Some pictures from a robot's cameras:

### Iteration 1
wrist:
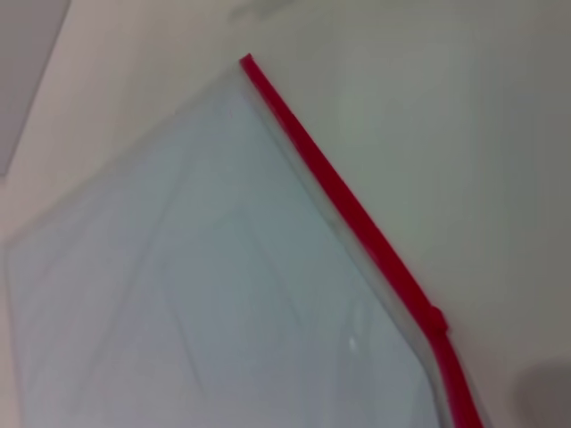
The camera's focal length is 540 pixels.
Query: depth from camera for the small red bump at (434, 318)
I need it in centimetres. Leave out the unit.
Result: 23.0
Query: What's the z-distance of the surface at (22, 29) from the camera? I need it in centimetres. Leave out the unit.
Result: 50.8
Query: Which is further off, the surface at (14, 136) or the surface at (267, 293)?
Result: surface at (14, 136)
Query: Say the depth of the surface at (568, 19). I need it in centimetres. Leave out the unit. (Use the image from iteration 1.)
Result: 25.4

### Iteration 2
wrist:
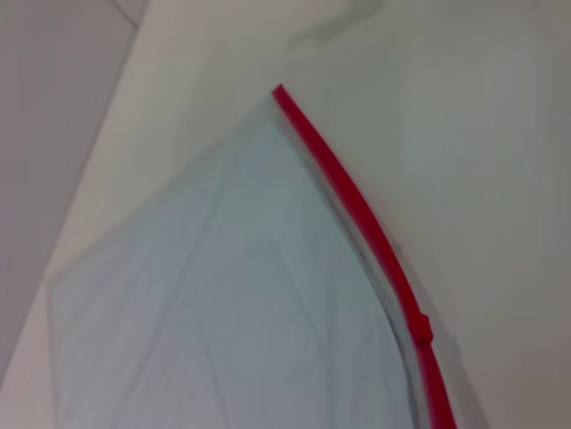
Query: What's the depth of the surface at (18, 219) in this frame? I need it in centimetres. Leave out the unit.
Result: 46.2
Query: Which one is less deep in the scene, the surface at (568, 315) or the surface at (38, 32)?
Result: surface at (568, 315)

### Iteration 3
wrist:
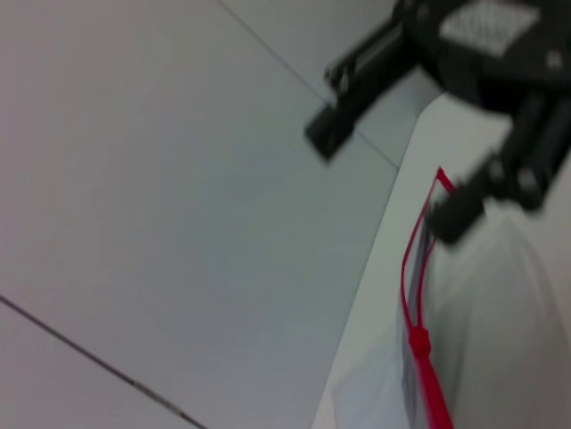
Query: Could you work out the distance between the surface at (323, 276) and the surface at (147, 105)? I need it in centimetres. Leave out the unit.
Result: 25.0
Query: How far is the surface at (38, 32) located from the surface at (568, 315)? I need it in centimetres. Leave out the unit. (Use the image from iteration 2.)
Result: 47.0
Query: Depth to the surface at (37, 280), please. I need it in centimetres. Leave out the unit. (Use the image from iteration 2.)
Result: 47.5
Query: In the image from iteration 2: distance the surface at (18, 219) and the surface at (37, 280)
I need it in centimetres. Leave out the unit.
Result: 5.5
